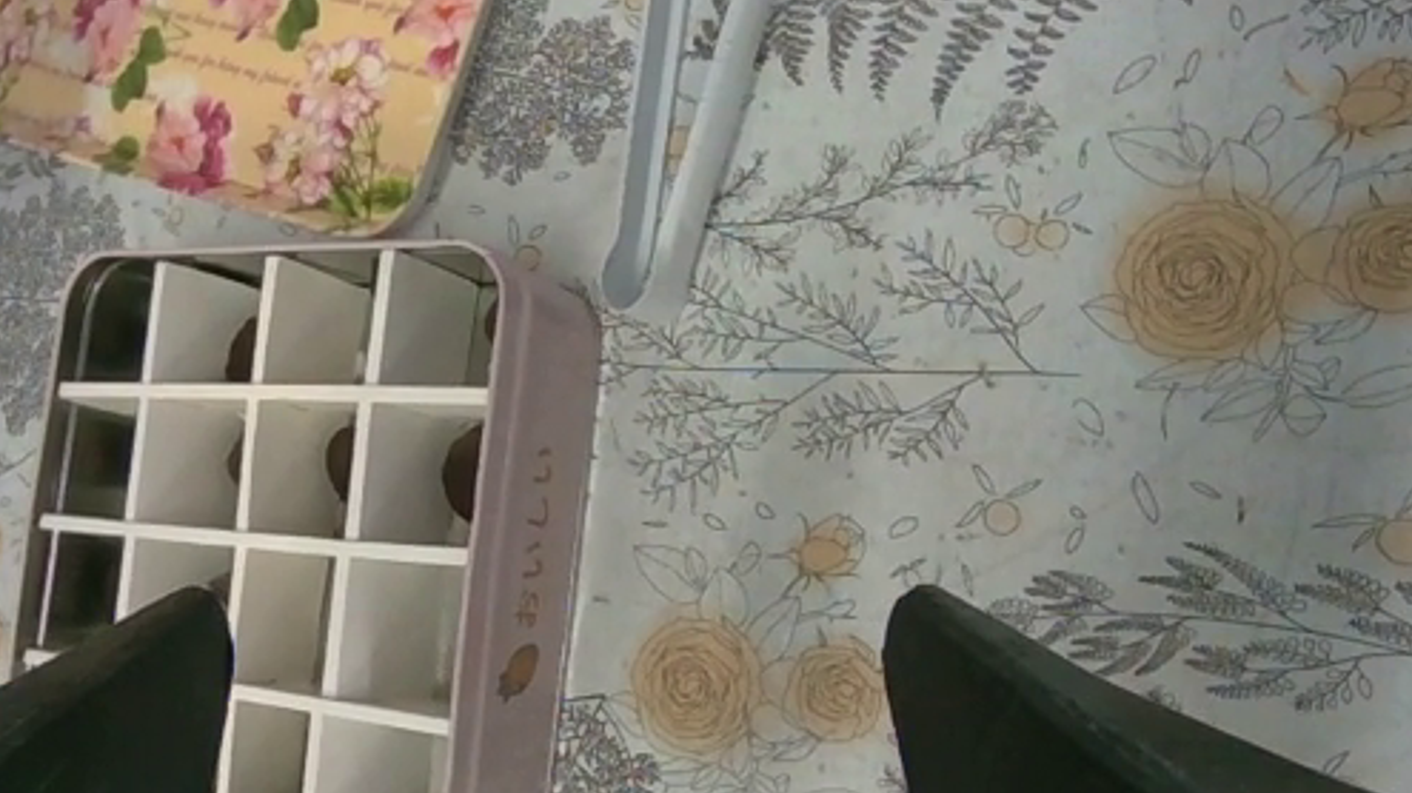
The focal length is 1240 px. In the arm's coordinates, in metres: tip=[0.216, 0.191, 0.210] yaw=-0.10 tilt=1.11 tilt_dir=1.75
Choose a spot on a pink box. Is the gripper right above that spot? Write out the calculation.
Pink box: pixel (295, 380)
Going straight down, the gripper lands at: (940, 638)
Error right in the image ≈ -0.187 m
Error up in the image ≈ 0.083 m
Image right, in the arm's axes = (cos(yaw), sin(yaw)) = (cos(-0.10), sin(-0.10)) = (0.995, -0.100)
Image up, in the arm's axes = (-sin(yaw), cos(yaw)) = (0.100, 0.995)
Move = error right × image right + error up × image up = -0.187 × (0.995, -0.100) + 0.083 × (0.100, 0.995) = (-0.178, 0.101) m
Target = tip + move = (0.216, 0.191) + (-0.178, 0.101) = (0.038, 0.292) m
Distance to move = √((-0.178)² + 0.101²) = 0.205 m
Lined up (within 0.02 m)? 0.205 ≥ 0.02, so no
